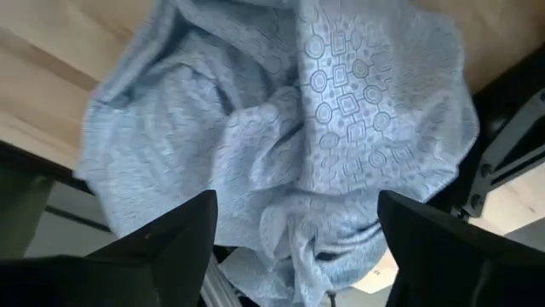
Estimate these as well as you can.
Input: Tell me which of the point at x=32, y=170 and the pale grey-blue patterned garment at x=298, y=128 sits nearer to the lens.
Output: the pale grey-blue patterned garment at x=298, y=128
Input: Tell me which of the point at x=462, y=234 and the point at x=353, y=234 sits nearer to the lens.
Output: the point at x=462, y=234
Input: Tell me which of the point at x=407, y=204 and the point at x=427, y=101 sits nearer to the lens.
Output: the point at x=407, y=204
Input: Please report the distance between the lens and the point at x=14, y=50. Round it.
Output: 0.16m
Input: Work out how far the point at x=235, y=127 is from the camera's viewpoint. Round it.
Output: 0.15m
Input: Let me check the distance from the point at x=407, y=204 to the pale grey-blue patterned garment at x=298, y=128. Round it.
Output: 0.08m
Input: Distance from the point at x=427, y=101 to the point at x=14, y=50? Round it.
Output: 0.24m
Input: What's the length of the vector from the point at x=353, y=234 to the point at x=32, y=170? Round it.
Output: 0.25m
